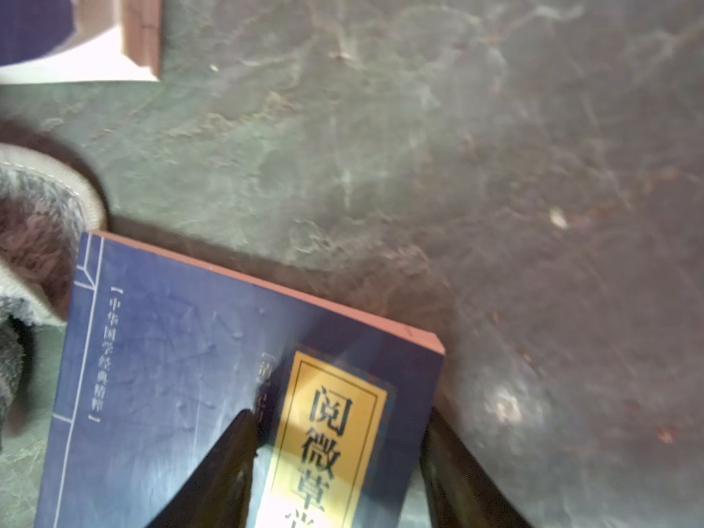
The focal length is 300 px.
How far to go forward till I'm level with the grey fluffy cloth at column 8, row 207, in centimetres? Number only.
6.0

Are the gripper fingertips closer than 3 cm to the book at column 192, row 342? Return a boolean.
False

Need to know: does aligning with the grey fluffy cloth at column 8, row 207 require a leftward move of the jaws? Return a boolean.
True

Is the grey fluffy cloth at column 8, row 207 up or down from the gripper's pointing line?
up

